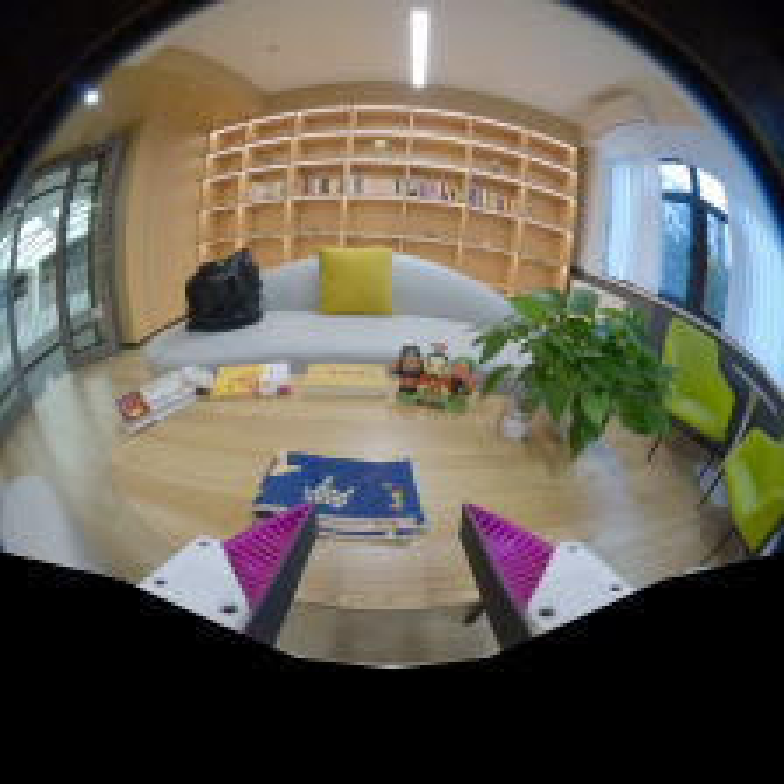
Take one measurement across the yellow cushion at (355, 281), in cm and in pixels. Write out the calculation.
Actual size: about 36.3 cm
Endpoints: (320, 281), (390, 281)
Size in the image = 390 - 320 = 70 px
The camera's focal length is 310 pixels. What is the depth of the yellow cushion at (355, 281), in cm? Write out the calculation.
Distance from the camera = focal length * actual size / size in the image = 310 * 36.3 / 70 = 160.8 cm
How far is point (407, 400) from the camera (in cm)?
73.6
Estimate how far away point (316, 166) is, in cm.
230.7
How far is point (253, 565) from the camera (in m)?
0.090
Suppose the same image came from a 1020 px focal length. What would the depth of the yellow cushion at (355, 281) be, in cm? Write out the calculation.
Distance from the camera = focal length * actual size / size in the image = 1020 * 36.3 / 70 = 528.9 cm
